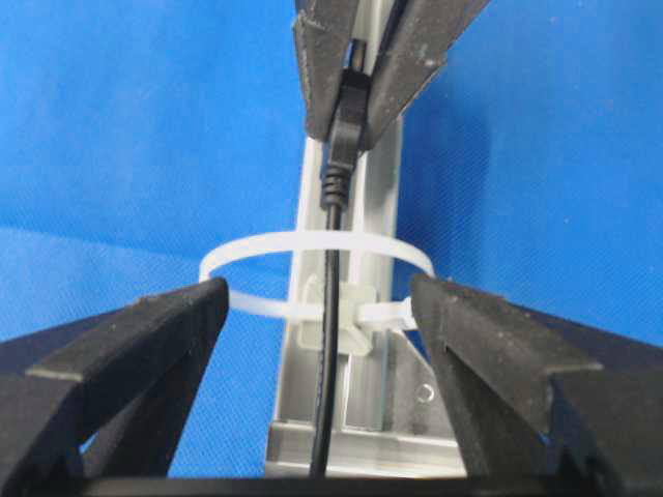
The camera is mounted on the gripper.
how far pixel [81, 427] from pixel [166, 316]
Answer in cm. about 3.4 cm
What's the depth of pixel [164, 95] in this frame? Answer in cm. about 24.2 cm
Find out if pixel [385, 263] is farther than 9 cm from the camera yep
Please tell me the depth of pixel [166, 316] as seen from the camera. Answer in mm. about 115 mm
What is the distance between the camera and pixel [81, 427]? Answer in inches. about 3.3 in
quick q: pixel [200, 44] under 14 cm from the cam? nope
